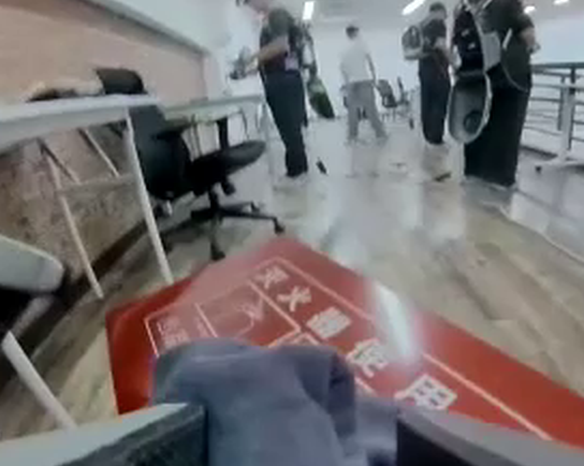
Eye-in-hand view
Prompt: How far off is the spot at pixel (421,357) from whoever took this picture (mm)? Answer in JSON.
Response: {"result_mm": 161}

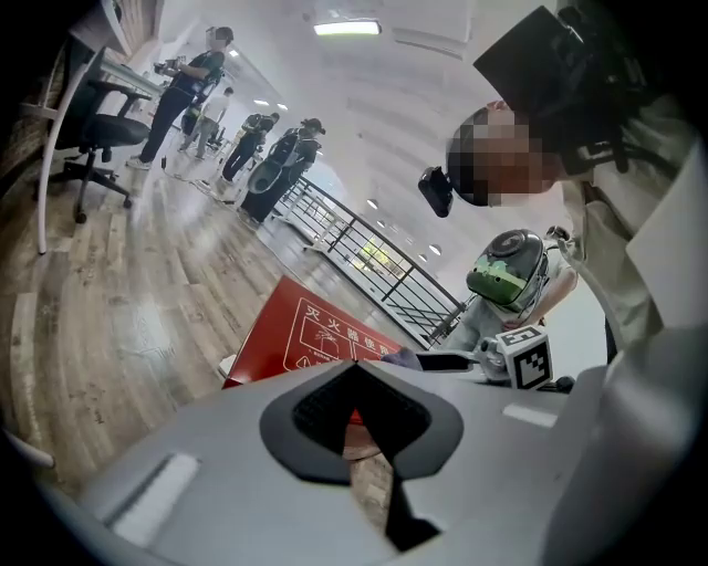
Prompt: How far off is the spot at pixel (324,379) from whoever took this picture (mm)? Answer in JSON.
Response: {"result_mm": 81}

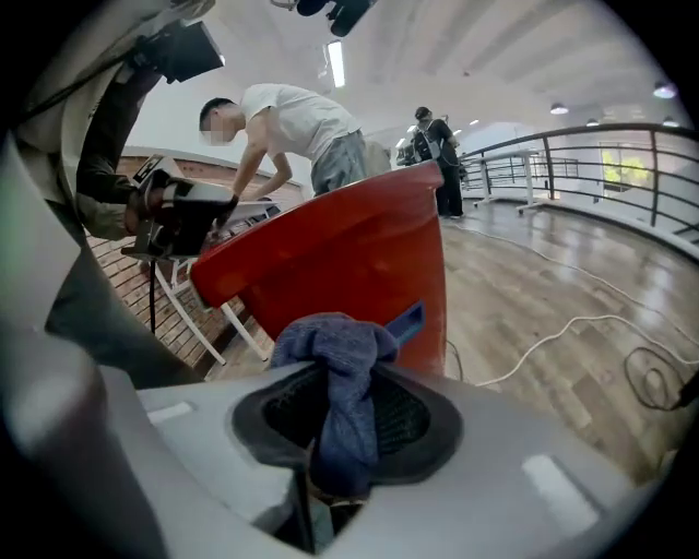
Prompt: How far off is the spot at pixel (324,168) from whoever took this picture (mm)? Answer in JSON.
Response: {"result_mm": 665}

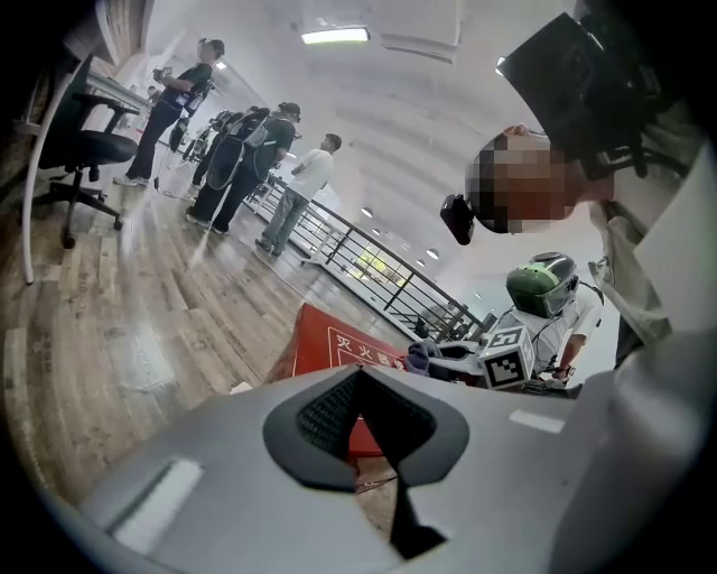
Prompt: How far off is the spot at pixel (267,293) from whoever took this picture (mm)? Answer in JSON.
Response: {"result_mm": 1243}

